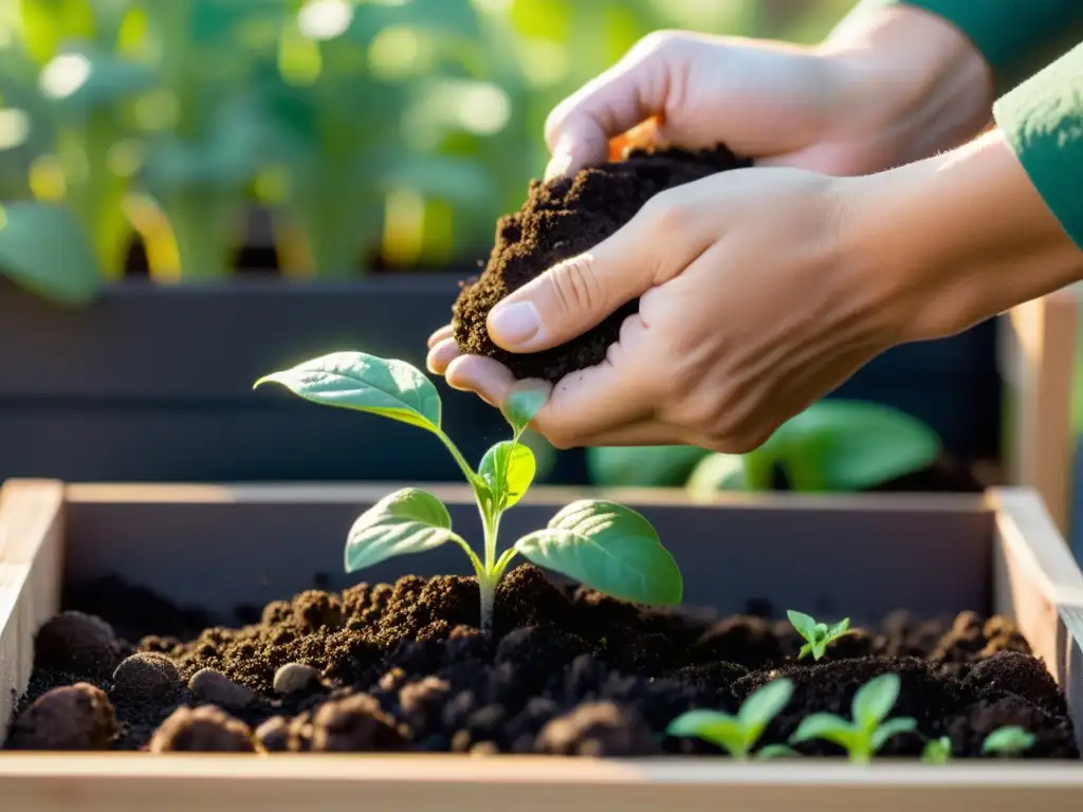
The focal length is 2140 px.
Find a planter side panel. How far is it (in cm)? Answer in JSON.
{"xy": [703, 545], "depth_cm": 96.9}
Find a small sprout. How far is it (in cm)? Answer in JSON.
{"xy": [496, 488], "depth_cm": 78.3}
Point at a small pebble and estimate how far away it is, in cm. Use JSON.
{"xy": [66, 721], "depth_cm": 70.8}
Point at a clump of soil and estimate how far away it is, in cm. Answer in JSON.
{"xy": [569, 237], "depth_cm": 84.2}
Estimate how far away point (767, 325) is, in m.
0.804
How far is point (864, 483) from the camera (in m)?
1.158
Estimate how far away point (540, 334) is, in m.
0.808
